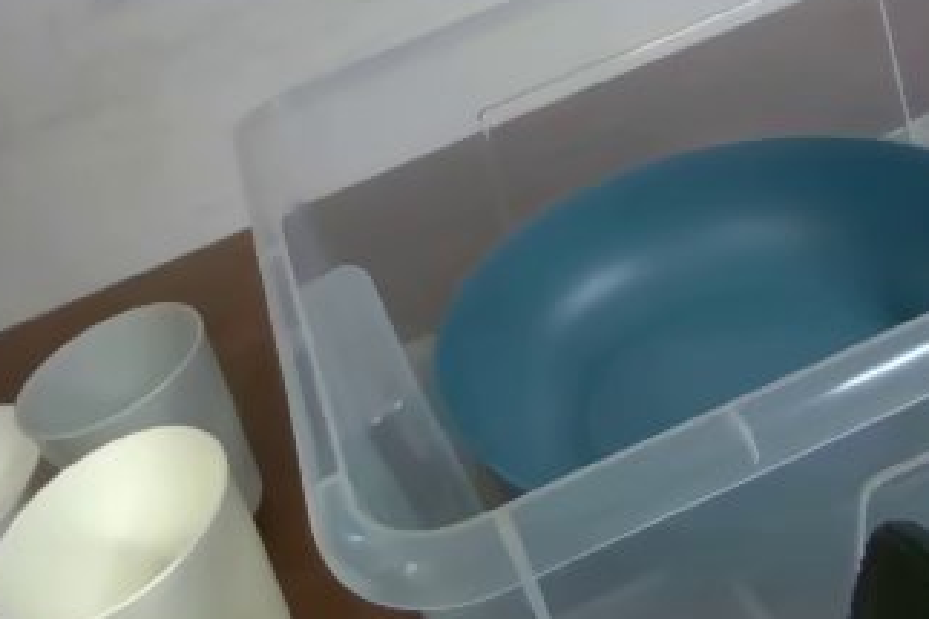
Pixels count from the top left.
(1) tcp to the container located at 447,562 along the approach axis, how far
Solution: Around 4.0 centimetres forward.
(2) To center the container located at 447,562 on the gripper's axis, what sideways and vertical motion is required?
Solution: Move 0.5 centimetres right and 3.8 centimetres down.
